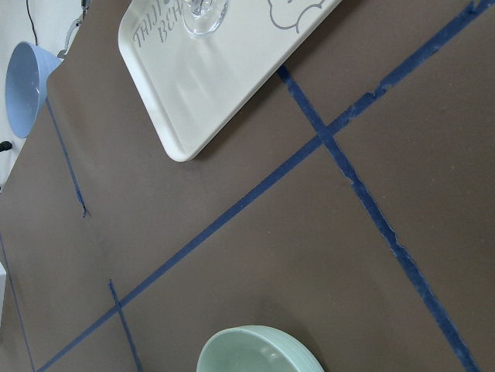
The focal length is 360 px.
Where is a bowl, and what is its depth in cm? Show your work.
Position in the image: (248, 348)
Edges: (203, 348), (307, 348)
Span in pixels = 307 - 203 = 104 px
Physical span: about 9.5 cm
Depth = focal length * physical span / span in pixels = 360 * 9.5 / 104 = 32.9 cm
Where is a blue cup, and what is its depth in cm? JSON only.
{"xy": [32, 65], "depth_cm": 76.1}
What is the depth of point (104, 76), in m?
0.519
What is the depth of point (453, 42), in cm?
23.9
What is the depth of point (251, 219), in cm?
35.6
